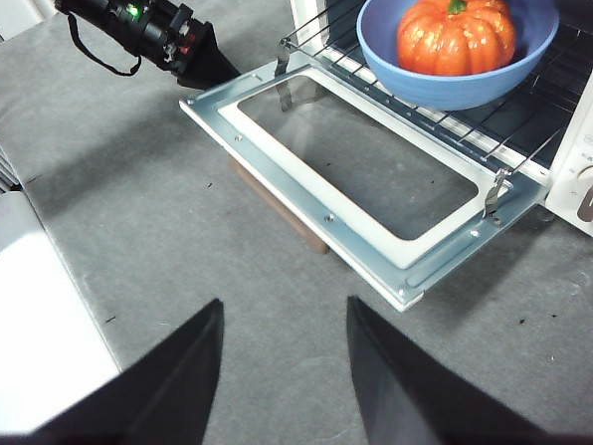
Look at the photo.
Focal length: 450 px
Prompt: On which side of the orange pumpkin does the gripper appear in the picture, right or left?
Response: left

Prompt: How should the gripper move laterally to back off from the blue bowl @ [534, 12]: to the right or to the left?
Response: left

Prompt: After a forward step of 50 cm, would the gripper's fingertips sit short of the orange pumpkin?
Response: nope

